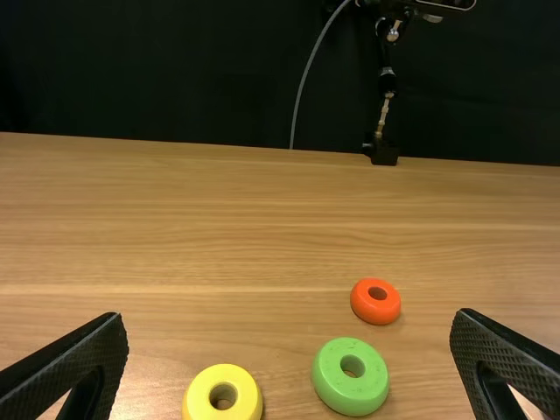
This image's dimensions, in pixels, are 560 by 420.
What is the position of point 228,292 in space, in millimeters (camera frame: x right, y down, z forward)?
(-48, 75, 303)

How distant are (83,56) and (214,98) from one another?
0.725 feet

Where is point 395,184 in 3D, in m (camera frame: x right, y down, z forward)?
(0.179, -0.038, 0.542)

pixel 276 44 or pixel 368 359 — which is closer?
pixel 368 359

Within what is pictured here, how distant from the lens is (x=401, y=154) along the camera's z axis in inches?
29.81

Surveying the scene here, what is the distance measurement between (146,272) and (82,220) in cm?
11.7

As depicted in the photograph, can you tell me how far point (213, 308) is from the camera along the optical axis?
0.286 m

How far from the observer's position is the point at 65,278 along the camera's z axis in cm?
29.5

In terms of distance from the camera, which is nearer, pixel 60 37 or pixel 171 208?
pixel 171 208

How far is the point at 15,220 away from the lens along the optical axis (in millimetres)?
357

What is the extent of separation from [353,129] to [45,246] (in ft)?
1.860

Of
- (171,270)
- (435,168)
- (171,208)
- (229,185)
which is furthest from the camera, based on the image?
(435,168)

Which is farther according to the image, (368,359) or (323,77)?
(323,77)

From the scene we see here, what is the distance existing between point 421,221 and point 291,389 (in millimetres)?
298

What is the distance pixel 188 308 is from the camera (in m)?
0.283

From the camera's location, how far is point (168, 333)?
260 millimetres

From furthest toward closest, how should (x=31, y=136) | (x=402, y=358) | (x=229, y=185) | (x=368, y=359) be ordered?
1. (x=31, y=136)
2. (x=229, y=185)
3. (x=402, y=358)
4. (x=368, y=359)

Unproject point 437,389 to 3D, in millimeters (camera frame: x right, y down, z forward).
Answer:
(112, 131, 244)

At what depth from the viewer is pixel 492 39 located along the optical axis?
65.5cm

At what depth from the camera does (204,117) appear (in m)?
0.637

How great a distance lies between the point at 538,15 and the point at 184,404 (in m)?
0.850

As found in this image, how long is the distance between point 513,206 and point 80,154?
2.181 ft

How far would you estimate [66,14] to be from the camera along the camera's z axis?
1.735 feet
